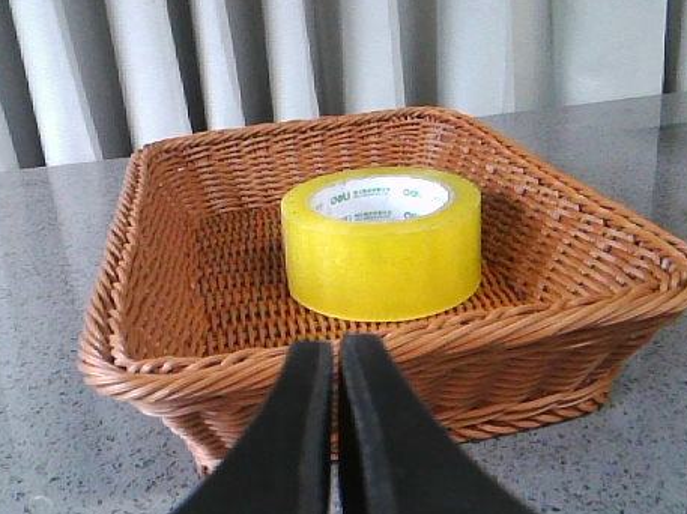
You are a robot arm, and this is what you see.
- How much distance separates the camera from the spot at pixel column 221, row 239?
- 48.9cm
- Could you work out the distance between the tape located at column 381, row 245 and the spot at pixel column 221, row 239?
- 16.6cm
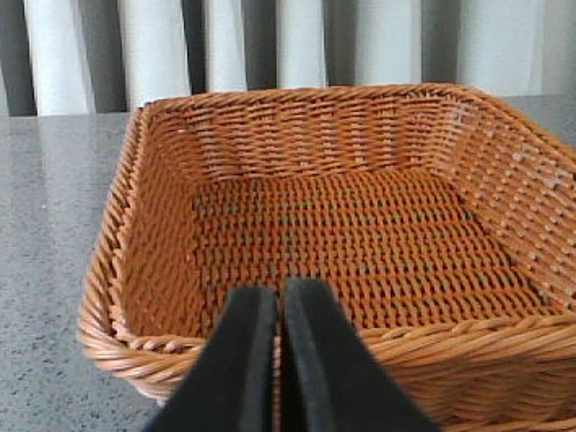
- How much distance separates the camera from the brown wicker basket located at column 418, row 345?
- 24.9cm
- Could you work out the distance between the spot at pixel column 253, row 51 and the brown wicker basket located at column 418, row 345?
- 56.4cm
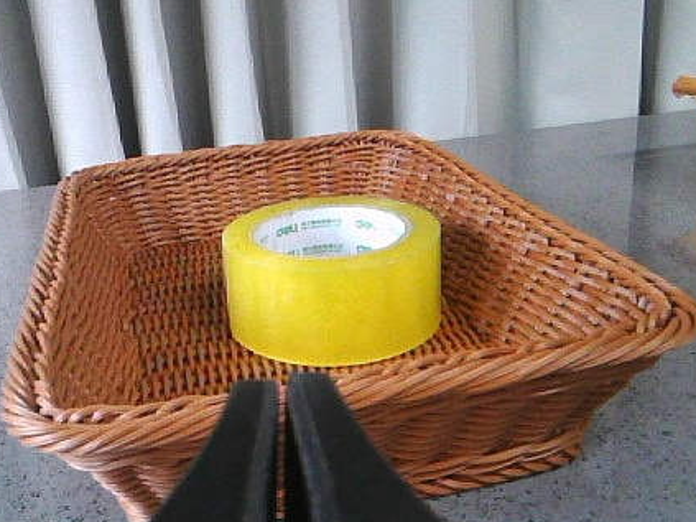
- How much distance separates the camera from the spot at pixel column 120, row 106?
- 74.0cm
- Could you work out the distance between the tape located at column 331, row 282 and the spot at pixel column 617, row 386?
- 12.4cm
